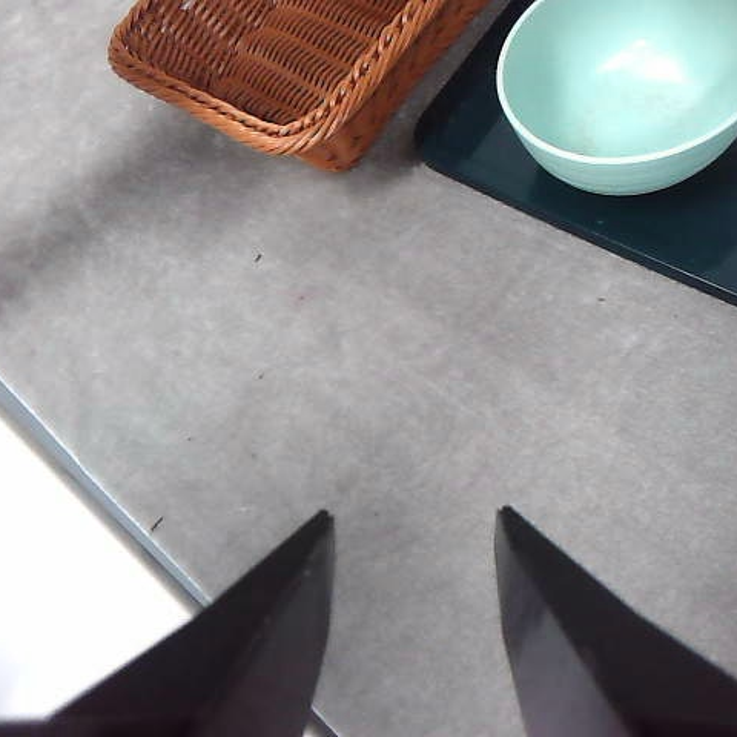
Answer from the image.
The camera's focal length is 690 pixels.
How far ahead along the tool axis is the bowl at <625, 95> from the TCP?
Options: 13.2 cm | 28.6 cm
28.6 cm
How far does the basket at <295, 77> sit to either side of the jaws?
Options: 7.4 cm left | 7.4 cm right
7.4 cm left
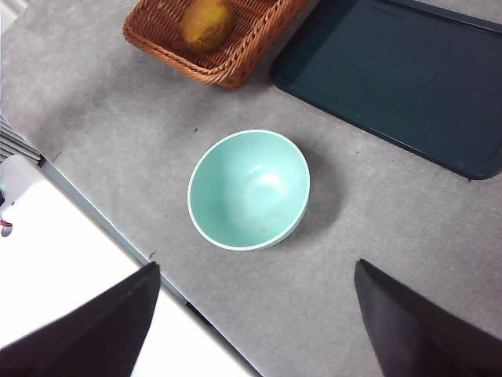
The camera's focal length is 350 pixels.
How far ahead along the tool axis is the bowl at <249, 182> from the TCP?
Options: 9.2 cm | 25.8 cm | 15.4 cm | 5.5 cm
25.8 cm
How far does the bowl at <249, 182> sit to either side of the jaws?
0.8 cm left
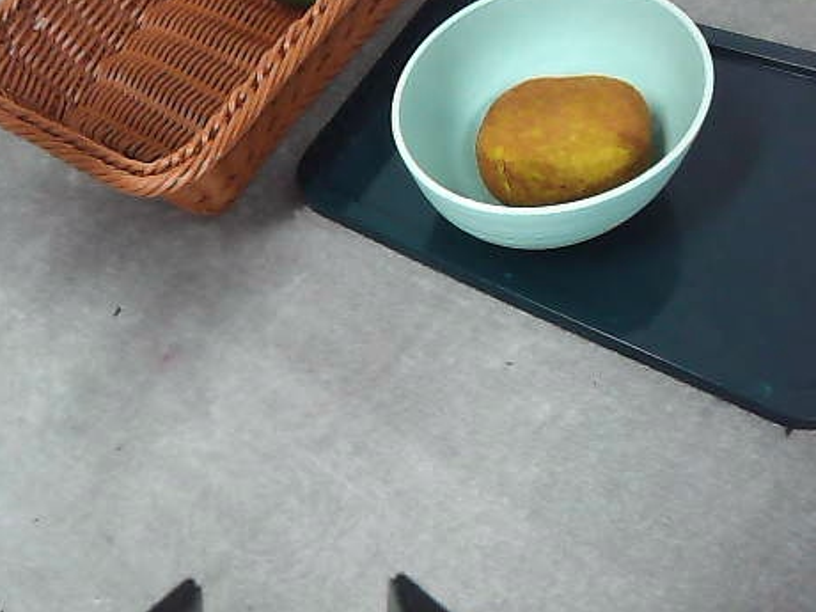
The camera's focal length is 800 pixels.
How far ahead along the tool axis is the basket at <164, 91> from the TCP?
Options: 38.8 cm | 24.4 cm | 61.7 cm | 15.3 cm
38.8 cm
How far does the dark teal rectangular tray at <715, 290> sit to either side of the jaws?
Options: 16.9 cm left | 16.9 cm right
16.9 cm right
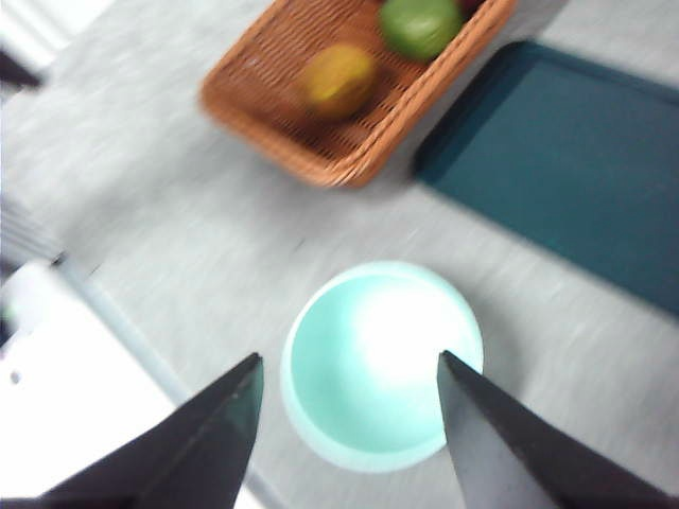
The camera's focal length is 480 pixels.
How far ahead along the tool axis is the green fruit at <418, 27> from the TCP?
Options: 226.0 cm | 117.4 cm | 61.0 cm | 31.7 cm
31.7 cm
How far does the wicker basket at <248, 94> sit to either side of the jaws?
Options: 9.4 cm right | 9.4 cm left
9.4 cm left
